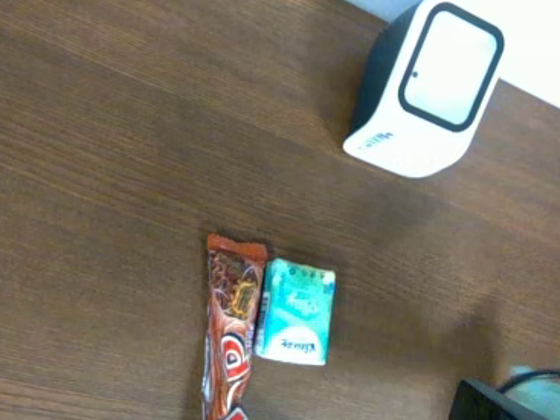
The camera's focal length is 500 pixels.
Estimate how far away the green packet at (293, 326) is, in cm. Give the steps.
Real size ~ 7.3 cm
Edges: (289, 361), (301, 265)
Apparent size = sqrt((301 - 289)**2 + (361 - 265)**2) = 97 px
Depth = focal length * real size / apparent size = 500 * 7.3 / 97 = 37.6 cm
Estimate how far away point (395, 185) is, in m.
0.457
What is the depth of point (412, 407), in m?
0.439
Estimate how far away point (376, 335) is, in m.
0.435
